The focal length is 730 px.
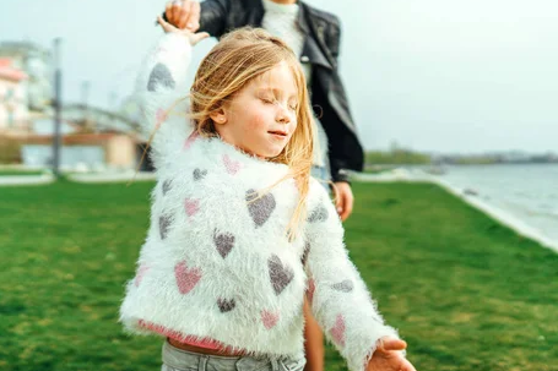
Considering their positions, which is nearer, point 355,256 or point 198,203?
point 198,203

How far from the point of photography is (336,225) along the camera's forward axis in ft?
5.66

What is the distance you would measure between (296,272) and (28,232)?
21.9 ft

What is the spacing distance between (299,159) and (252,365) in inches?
19.3

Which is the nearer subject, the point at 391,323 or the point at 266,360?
the point at 266,360

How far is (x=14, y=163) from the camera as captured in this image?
35536 mm

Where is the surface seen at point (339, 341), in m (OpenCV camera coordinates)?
(0.13, 0.34, 1.59)

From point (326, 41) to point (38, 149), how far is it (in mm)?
36654

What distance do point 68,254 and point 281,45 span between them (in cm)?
497

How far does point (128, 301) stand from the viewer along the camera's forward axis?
1681 mm

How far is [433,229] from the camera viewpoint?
28.1 feet

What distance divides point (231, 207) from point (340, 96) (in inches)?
38.9

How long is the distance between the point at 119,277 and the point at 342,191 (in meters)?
3.19

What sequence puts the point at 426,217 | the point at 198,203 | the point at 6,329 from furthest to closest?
1. the point at 426,217
2. the point at 6,329
3. the point at 198,203

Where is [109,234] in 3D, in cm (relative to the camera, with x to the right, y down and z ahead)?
(-179, 52, 773)

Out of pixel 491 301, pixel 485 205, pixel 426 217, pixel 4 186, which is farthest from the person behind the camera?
pixel 4 186

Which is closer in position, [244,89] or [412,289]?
[244,89]

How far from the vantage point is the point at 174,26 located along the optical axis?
201 centimetres

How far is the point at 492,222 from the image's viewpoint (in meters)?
9.17

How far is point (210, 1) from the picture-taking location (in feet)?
7.45

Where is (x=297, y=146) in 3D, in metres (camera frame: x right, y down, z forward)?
(0.05, -0.10, 1.79)

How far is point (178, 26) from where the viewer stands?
2012mm

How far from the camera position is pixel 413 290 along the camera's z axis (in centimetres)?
488
